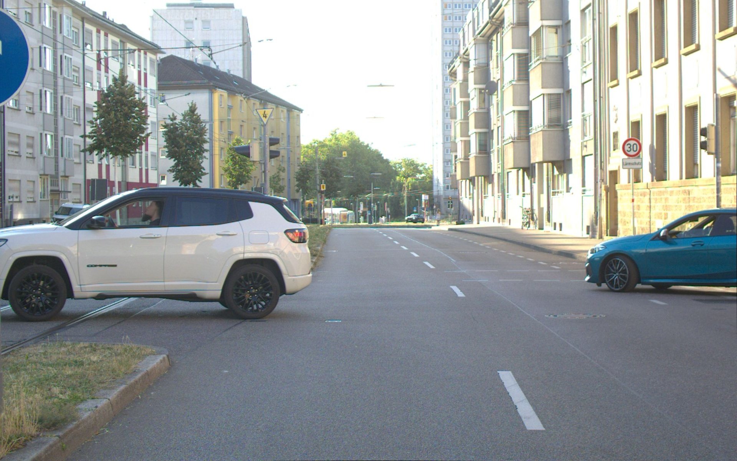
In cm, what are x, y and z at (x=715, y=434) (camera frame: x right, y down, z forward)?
(232, 138, 875)

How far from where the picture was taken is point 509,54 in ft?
251

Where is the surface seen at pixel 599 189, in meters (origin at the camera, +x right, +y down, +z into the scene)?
(8.64, -1.34, 48.56)

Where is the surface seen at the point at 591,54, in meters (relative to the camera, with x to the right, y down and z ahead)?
(8.51, -6.41, 49.68)

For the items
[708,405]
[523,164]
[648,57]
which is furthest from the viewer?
[523,164]

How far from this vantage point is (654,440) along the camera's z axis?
28.0 feet

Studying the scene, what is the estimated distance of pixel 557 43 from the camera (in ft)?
176

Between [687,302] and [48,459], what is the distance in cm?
1416

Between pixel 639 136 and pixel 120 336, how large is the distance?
29913 mm

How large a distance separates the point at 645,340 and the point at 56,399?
24.1ft

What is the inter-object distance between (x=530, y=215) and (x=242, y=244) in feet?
172

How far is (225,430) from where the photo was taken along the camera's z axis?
8675 millimetres

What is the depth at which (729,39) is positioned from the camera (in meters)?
32.0

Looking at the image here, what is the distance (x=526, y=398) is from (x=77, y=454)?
3918 millimetres

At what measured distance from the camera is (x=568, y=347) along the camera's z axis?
13.8 m

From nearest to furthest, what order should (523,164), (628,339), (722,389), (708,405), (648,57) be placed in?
1. (708,405)
2. (722,389)
3. (628,339)
4. (648,57)
5. (523,164)

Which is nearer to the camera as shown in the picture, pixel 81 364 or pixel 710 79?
pixel 81 364

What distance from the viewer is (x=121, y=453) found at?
25.9ft

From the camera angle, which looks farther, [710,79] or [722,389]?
[710,79]

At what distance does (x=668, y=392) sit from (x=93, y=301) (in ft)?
26.1

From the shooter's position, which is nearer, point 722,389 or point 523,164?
point 722,389

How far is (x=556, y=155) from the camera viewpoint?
53540 millimetres

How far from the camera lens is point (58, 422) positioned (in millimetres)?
7883
